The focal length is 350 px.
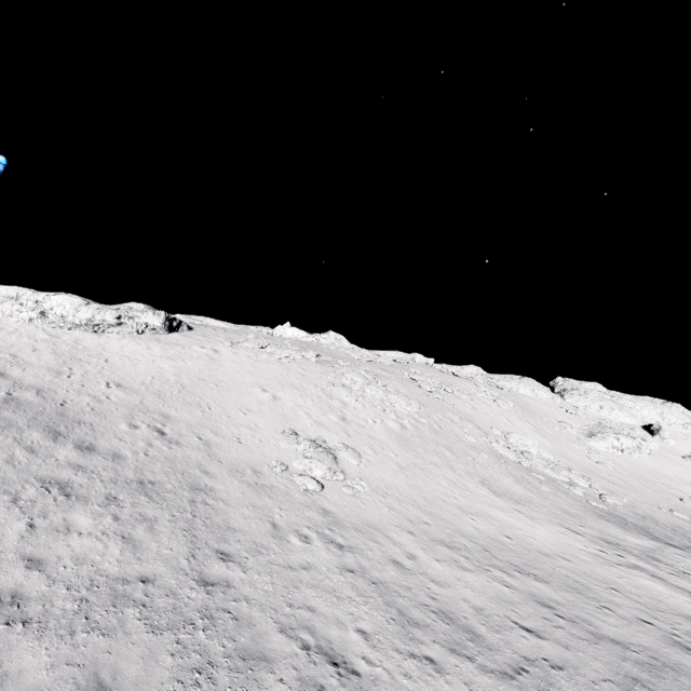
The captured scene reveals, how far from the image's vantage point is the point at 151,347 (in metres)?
26.0

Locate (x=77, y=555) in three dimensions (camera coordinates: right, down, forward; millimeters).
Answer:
(-6231, 4877, 8023)

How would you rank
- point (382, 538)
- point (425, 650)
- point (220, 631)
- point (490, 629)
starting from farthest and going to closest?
point (382, 538)
point (490, 629)
point (425, 650)
point (220, 631)

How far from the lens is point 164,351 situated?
2572 centimetres

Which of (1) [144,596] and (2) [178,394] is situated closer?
(1) [144,596]

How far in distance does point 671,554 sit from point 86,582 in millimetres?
27323

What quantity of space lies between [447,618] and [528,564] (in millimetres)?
6419

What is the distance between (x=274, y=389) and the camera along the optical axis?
2411 centimetres

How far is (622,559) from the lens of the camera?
16.7 meters

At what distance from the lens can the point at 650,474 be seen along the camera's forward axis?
38.4m

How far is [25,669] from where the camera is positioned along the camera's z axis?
556 cm

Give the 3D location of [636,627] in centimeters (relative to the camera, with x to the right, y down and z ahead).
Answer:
(972, 943, 1154)

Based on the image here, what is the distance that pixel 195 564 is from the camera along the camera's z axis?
8914 millimetres

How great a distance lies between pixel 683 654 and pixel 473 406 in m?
26.1

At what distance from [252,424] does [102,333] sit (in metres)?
16.3

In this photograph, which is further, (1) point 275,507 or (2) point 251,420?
(2) point 251,420

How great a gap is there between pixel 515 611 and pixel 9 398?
19.8m

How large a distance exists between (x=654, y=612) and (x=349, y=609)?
12.3 metres

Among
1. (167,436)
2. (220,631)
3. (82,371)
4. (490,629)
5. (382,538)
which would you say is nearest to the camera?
(220,631)

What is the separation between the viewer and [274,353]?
31.0 meters

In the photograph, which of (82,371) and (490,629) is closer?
(490,629)

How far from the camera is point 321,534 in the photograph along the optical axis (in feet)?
38.7

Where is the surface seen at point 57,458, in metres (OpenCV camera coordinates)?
(-9.35, 3.67, 11.23)
